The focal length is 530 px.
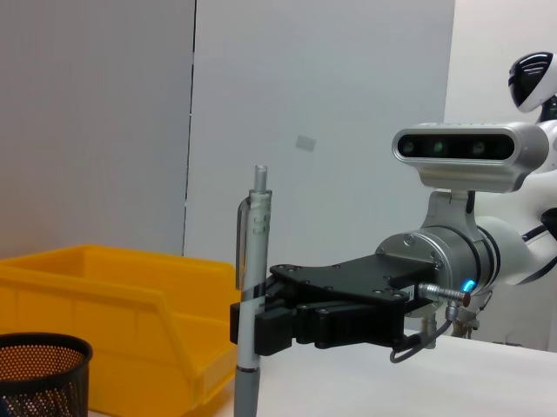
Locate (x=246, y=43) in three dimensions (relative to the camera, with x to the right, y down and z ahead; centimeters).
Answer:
(-4.1, -26.2, 83.2)

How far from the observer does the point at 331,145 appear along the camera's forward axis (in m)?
0.82

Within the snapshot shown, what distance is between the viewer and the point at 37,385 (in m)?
0.29

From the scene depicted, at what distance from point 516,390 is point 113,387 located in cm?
41.8

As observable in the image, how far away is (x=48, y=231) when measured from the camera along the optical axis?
0.58 metres

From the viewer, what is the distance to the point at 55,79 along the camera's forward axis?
568mm

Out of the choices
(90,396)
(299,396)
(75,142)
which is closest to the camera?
(90,396)

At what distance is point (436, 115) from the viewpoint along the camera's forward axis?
0.78 m

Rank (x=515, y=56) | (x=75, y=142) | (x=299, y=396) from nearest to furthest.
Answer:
(x=299, y=396) → (x=75, y=142) → (x=515, y=56)

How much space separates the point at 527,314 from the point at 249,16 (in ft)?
6.13

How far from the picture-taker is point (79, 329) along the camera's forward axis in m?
0.45

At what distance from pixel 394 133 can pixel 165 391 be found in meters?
0.52

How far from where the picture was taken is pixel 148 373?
17.12 inches

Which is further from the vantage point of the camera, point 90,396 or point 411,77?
point 411,77

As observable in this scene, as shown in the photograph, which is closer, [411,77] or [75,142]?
[75,142]

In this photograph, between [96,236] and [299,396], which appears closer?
[299,396]

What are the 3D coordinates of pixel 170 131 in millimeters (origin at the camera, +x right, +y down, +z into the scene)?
(-157, -121, 810)

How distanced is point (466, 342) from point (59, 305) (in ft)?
1.74

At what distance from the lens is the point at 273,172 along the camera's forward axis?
2.766 ft

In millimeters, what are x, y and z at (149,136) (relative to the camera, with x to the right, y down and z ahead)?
(-176, -105, 755)

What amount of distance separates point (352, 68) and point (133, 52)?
318mm

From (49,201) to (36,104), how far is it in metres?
0.10

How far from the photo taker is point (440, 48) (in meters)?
0.77
